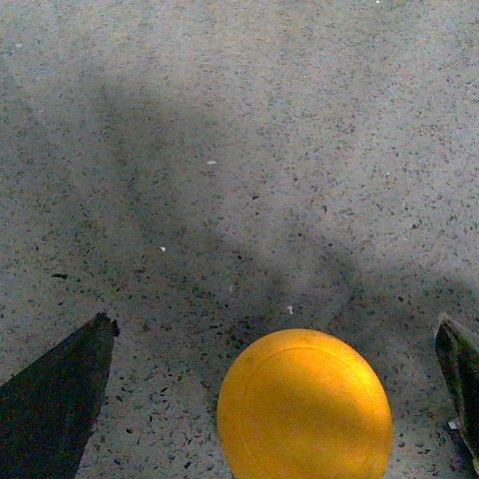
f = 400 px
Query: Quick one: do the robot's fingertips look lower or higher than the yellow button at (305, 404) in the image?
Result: higher
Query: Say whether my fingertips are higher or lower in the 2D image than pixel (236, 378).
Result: higher
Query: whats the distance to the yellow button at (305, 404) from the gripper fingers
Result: 24mm
